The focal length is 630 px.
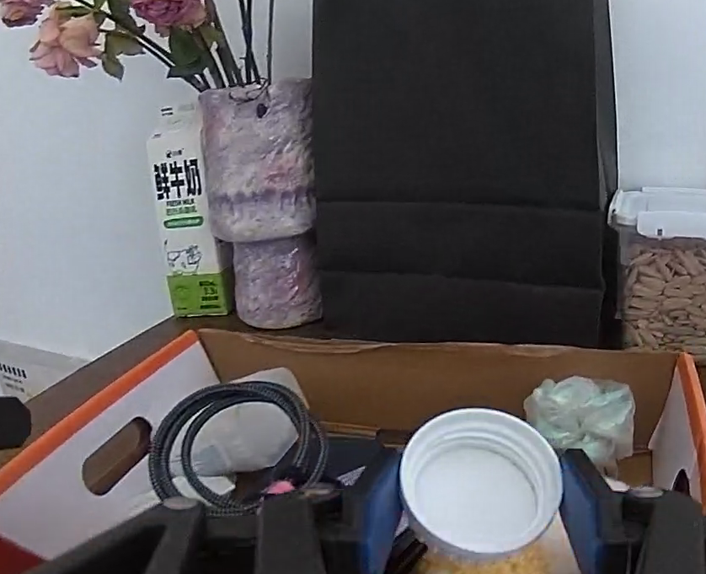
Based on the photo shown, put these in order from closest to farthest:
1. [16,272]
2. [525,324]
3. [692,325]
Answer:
[692,325] → [525,324] → [16,272]

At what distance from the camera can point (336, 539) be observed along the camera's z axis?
0.091m

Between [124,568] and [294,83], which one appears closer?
[124,568]

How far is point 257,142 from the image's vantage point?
570 mm

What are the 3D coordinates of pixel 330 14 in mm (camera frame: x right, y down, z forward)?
(-28, -237, 515)

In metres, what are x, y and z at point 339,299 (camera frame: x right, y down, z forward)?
(-0.012, 0.012, 0.582)

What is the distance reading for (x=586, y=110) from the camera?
416mm

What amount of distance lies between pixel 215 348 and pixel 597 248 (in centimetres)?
29.2

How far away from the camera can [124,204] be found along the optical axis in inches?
34.01

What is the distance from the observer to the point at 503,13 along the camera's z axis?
43.5 cm

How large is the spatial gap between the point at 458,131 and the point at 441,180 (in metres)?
0.044

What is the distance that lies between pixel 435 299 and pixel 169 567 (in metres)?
0.469

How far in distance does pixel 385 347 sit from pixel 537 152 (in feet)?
0.631

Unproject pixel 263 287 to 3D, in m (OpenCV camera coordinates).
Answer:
(-0.091, 0.000, 0.631)

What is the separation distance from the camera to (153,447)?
1.002ft

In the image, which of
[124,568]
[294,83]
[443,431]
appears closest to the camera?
[124,568]

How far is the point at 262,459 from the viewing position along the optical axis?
0.348 metres

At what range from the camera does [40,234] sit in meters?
1.001

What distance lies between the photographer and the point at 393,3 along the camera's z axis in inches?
19.13

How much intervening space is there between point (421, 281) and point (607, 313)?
6.26 inches

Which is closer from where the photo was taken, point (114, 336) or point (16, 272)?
point (114, 336)

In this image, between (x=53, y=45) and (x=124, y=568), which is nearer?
(x=124, y=568)

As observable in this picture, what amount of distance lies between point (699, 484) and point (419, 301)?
338 mm
